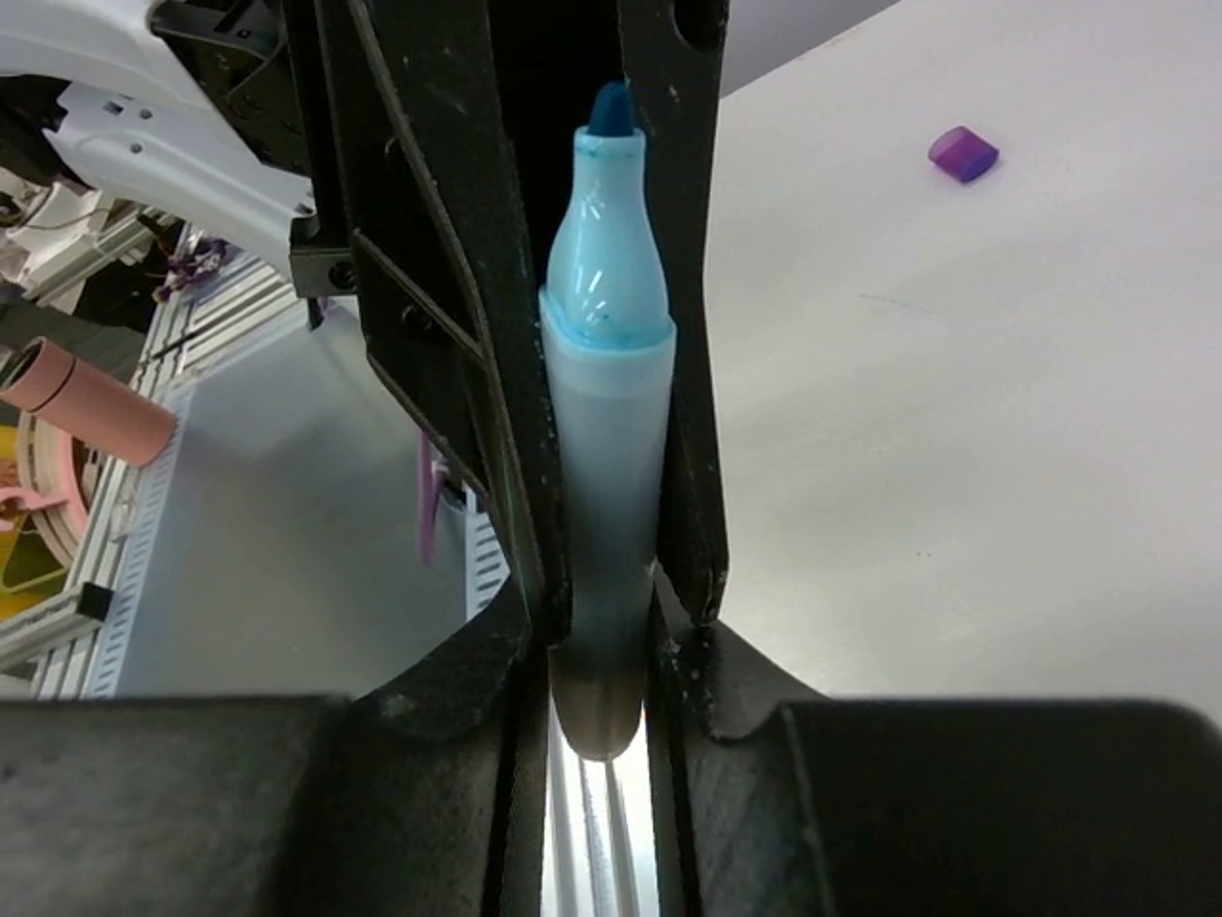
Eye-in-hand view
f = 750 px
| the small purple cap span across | 3.5 centimeters. |
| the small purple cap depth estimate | 43.4 centimeters. |
